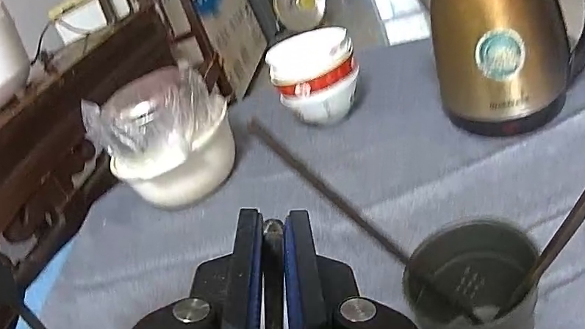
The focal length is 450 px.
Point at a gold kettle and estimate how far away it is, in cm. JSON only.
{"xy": [507, 63], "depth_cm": 40.6}
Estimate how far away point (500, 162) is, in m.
0.417
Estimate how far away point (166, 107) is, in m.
0.546
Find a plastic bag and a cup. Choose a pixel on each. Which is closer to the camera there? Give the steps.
Plastic bag: pixel (151, 119), depth ≈ 54.3 cm
Cup: pixel (478, 262), depth ≈ 26.2 cm
Comparison: 26.2 < 54.3
Closer to the camera: cup
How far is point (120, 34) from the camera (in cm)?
89.9
